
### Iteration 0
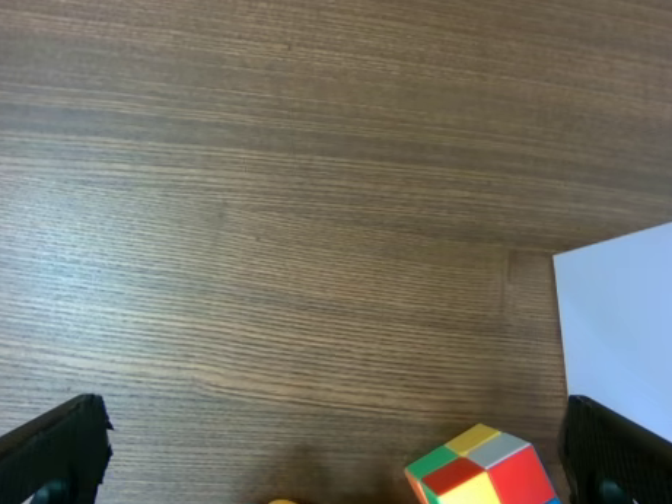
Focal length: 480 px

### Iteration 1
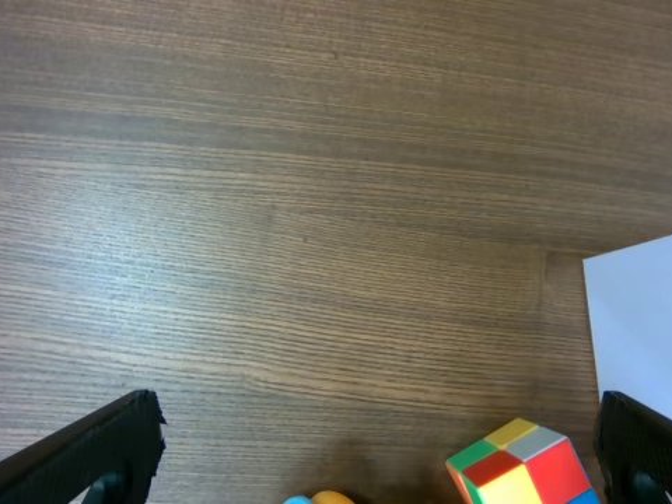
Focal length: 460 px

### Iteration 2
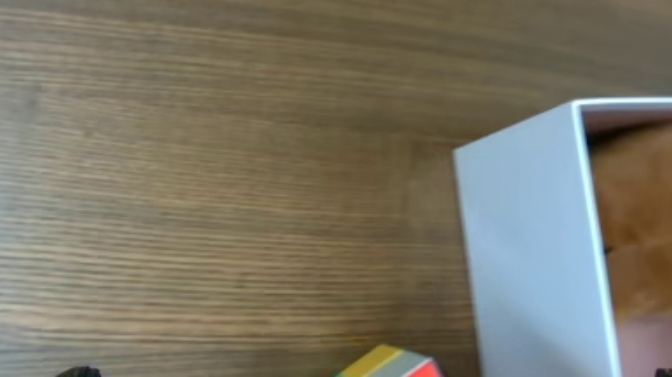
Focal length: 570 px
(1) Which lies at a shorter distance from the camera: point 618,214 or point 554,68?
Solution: That would be point 618,214.
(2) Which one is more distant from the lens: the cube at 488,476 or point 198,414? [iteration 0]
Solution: Point 198,414.
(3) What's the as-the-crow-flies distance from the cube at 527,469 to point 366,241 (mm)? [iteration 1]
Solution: approx 141 mm
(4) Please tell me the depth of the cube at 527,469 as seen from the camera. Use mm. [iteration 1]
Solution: The camera is 194 mm from the cube at 527,469.
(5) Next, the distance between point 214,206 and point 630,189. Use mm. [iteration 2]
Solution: My estimate is 177 mm.
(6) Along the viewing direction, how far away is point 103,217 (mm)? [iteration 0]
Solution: It's 250 mm away.
